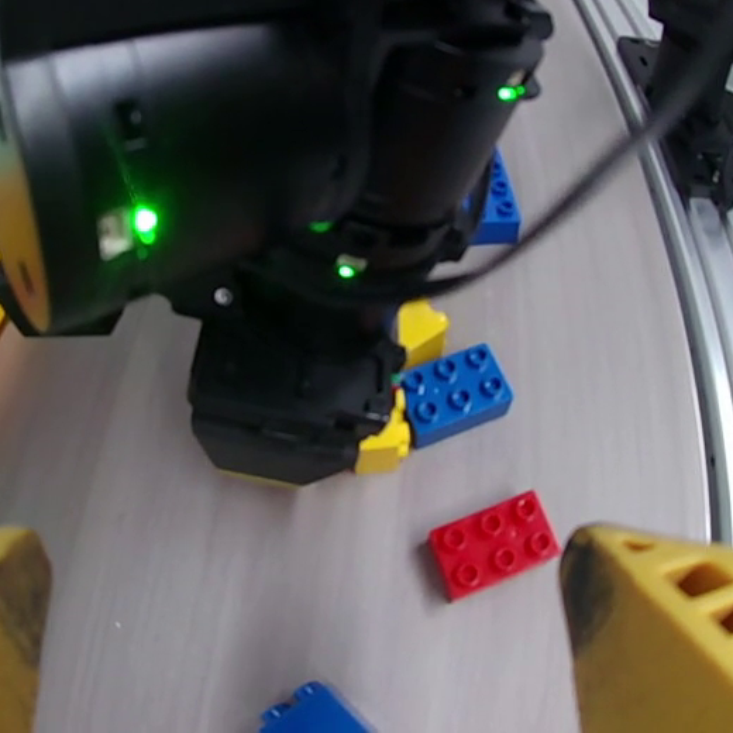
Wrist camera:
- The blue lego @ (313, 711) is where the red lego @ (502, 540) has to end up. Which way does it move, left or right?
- Left
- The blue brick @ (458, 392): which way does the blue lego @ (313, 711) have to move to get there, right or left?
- Right
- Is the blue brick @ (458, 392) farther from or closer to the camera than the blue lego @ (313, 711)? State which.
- Farther
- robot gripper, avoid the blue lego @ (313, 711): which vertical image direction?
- Up
